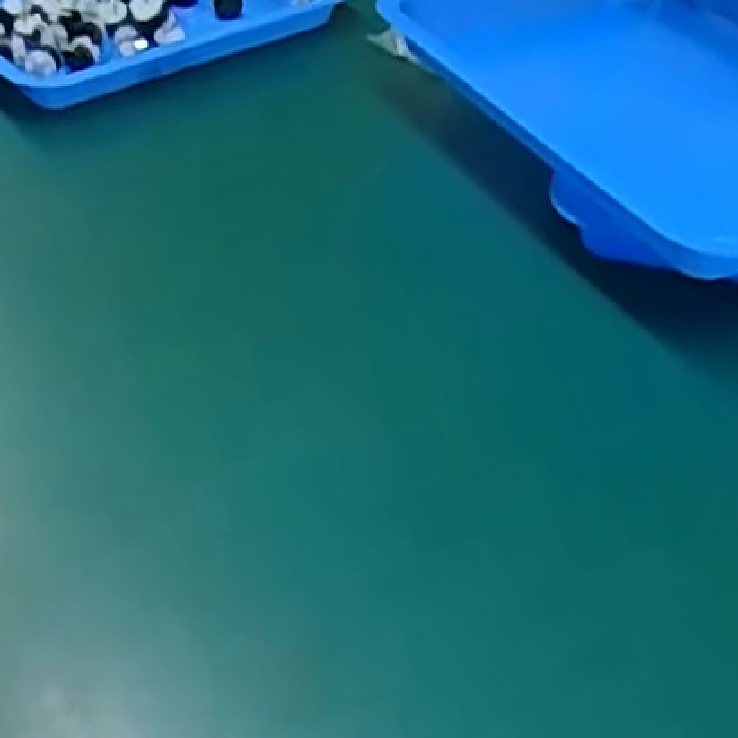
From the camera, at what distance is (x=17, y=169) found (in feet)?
2.388

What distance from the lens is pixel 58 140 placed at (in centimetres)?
72.4

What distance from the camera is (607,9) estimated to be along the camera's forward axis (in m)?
0.810

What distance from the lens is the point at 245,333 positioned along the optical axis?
2.537 ft

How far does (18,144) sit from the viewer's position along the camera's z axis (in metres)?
0.735

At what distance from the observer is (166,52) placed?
2.531ft

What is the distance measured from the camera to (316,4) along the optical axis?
84.3cm

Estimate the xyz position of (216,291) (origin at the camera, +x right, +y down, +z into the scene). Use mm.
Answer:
(-103, -51, 758)

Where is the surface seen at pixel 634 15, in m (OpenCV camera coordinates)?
(0.181, -0.246, 0.836)

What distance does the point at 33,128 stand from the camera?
0.738m

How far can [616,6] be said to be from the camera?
830 mm
